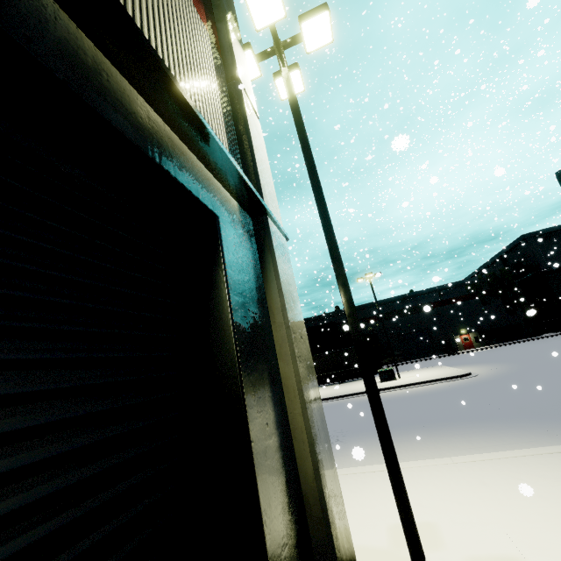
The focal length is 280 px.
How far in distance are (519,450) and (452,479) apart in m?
1.99

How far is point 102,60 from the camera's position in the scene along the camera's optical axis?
1.66 meters

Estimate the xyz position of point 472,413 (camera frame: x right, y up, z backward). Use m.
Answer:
(7.70, -5.34, -11.27)

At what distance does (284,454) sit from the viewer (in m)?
2.68

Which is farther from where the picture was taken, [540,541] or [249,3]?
[249,3]

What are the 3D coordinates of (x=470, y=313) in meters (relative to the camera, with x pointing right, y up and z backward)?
(30.70, -5.32, -45.38)

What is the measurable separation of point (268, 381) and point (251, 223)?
78.5 inches

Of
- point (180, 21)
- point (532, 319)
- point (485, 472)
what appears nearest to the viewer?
point (180, 21)

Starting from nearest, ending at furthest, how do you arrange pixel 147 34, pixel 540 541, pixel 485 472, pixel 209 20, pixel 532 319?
1. pixel 147 34
2. pixel 540 541
3. pixel 209 20
4. pixel 485 472
5. pixel 532 319

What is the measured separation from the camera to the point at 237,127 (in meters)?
4.23

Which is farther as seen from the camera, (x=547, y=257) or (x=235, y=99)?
(x=547, y=257)

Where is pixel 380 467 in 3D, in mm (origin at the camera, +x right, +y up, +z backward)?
(2549, -4754, -7125)

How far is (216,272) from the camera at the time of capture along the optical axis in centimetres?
254

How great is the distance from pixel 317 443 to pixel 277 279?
192 centimetres

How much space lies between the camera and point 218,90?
3953mm

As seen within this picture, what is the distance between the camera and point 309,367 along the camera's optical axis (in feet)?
12.3

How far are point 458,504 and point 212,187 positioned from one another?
6640 millimetres

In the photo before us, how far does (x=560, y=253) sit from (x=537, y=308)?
9.93 m

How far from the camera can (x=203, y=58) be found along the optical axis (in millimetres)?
3684

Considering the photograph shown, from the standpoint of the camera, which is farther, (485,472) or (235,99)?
(485,472)

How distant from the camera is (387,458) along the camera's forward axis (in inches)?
154

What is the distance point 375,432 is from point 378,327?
131ft

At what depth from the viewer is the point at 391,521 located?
4.91 meters
